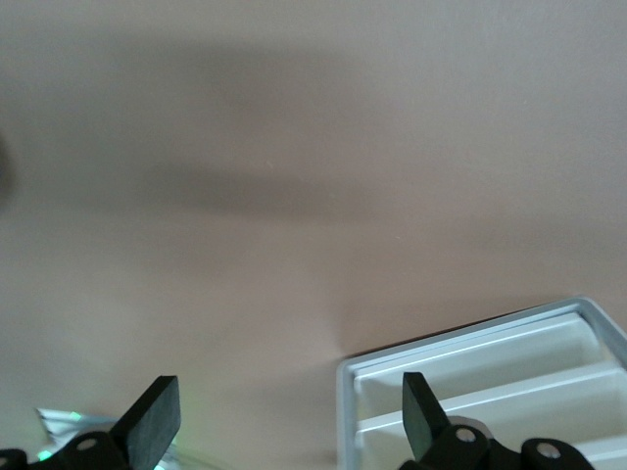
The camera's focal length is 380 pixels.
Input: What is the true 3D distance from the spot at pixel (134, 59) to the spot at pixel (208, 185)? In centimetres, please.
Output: 12 cm
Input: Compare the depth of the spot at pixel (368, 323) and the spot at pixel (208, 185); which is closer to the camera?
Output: the spot at pixel (208, 185)
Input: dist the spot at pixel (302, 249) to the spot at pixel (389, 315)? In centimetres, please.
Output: 13 cm
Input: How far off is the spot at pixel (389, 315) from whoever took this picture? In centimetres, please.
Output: 42 cm
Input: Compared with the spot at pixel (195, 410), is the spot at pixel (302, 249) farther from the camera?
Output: no
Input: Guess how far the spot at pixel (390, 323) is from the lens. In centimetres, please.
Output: 43 cm
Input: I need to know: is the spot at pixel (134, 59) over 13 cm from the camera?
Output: yes
